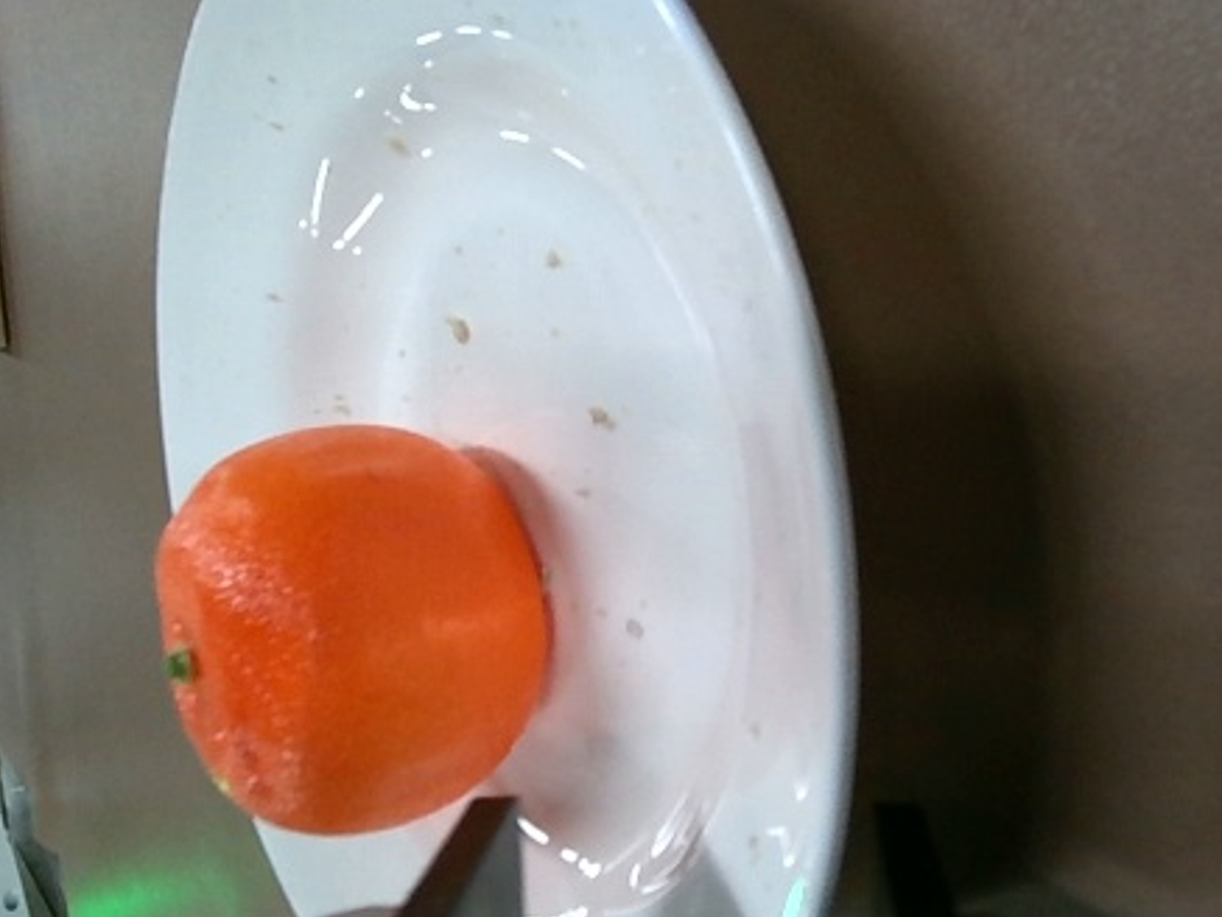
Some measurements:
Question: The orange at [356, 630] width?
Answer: 6.5cm

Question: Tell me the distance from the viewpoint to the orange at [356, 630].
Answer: 17.7cm

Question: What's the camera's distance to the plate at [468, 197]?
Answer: 21.0cm

